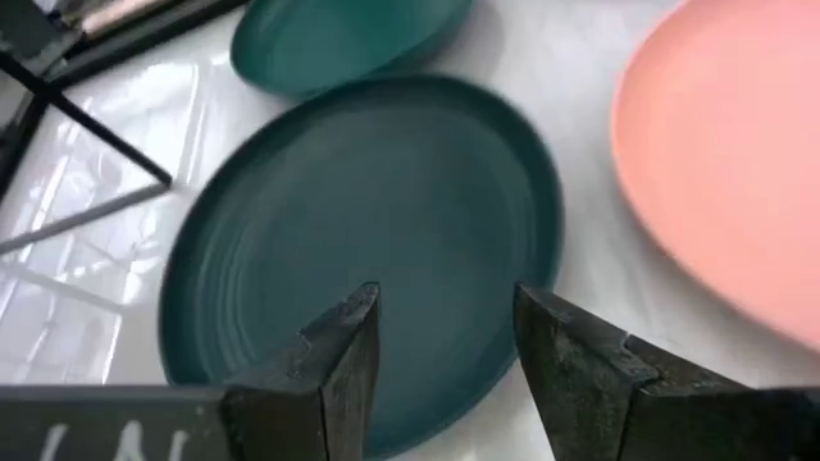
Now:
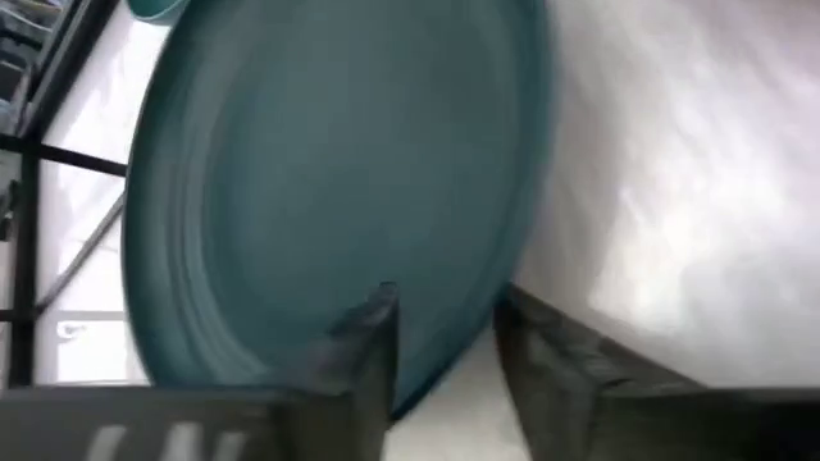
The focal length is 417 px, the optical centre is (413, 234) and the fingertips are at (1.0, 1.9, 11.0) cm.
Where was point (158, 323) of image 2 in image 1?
[186, 334]
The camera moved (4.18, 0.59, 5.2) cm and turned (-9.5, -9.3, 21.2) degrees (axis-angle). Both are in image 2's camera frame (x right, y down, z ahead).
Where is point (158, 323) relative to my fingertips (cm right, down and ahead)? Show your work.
Same point in image 1: (186, 334)
Lens distortion: small
With the camera's turn undone = (186, 334) rotated by (9.5, 9.3, -21.2) degrees = (306, 316)
Parallax in x = 306 - 158 = 148 px
Pixels from centre = 306 - 413 = -107 px
Depth = (focal length × move right - pixels from centre × move ahead) / parallax = (417 × 4.18 - (-107) × 5.2) / 148 = (1743.06 - (-556.4)) / 148 = 2299.46 / 148 = 15.5 cm
Right of the camera ≈ -9.6 cm
Down from the camera ≈ 3.4 cm
Offset = (right, down, depth) - fingertips = (-9.6, 3.4, 15.5) - (1.0, 1.9, 11.0) = (-10.6, 1.5, 4.5) cm
Would closing now pinch that exact spot? no
